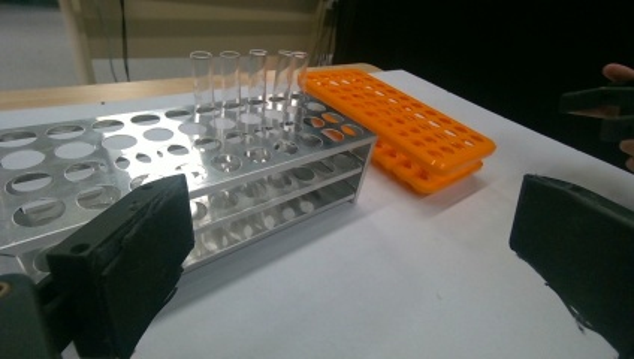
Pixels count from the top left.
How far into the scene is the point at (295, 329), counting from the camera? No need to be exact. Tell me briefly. From the lens, the point at (295, 329) is about 0.20 meters away.
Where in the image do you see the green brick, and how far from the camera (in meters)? I can't find the green brick in this picture.
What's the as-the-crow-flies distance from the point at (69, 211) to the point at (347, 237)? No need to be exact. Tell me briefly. The distance from the point at (69, 211) to the point at (347, 237) is 0.19 meters.
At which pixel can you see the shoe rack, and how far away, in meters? This photo doesn't show any shoe rack.
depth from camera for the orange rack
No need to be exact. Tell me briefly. The camera is separated from the orange rack by 0.37 meters.
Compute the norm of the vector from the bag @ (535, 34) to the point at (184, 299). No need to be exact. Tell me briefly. I don't see any bag in this image.
